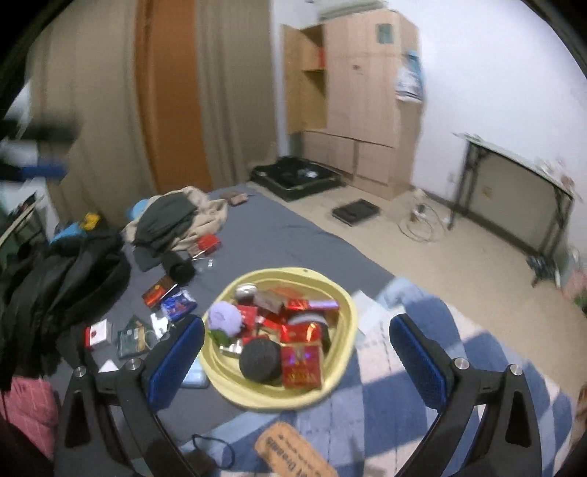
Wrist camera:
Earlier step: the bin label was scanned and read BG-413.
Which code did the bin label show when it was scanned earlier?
BG-413
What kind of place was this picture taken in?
It looks like an indoor room with a pale floor, white walls, curtains and a wooden cabinet.
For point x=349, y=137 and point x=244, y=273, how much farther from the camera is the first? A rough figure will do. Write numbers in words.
One hundred fifty-nine centimetres.
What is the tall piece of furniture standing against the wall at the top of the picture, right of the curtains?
A light wooden cabinet
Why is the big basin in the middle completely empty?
It isn't empty; the basin holds a pile of assorted items, including several red ones.
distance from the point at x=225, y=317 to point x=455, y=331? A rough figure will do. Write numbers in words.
Thirty-seven centimetres.
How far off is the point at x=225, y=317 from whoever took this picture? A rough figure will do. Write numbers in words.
Thirty-three centimetres.
